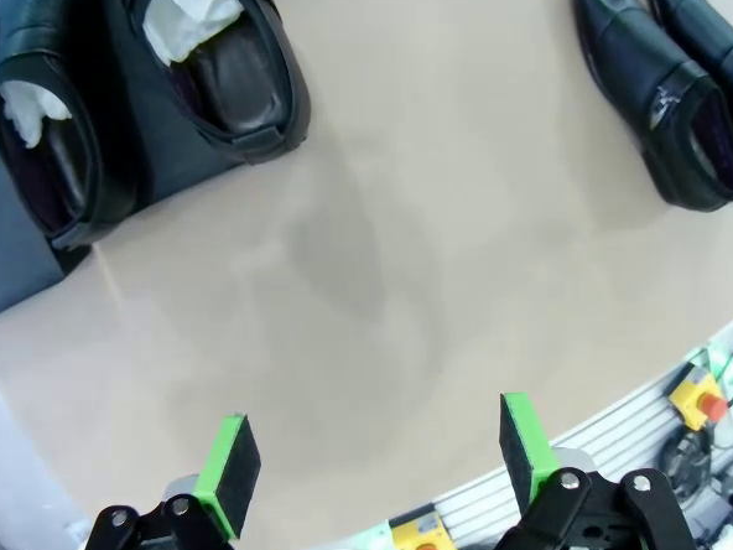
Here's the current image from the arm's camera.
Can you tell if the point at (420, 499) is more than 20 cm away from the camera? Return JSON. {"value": true}
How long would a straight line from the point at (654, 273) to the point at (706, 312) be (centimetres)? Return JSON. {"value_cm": 11.1}
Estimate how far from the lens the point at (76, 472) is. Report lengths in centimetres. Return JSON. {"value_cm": 41.0}
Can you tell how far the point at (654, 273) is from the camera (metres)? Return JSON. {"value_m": 0.417}
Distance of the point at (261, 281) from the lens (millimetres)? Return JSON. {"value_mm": 389}
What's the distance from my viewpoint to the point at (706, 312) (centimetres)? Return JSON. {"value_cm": 43.2}
